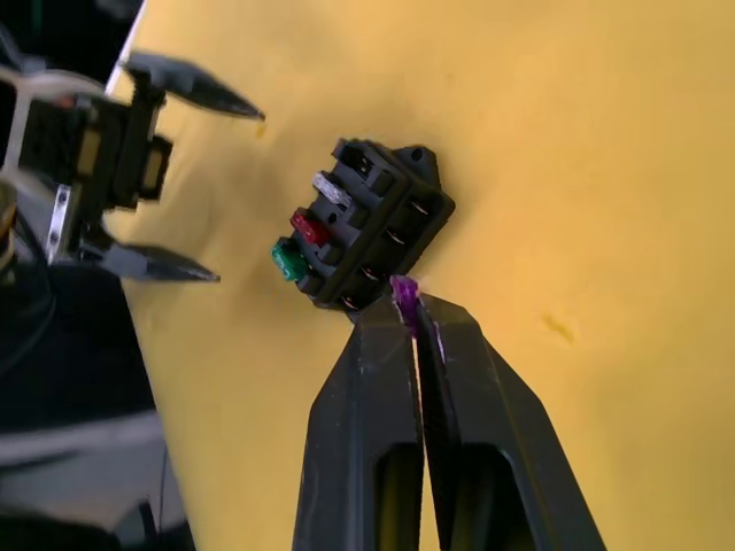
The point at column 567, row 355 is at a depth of 13.9 cm.
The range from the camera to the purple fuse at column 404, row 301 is 9.2 cm.
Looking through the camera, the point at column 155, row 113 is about 23.0 cm away.
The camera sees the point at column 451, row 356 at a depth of 7.1 cm.
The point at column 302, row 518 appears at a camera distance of 5.5 cm.
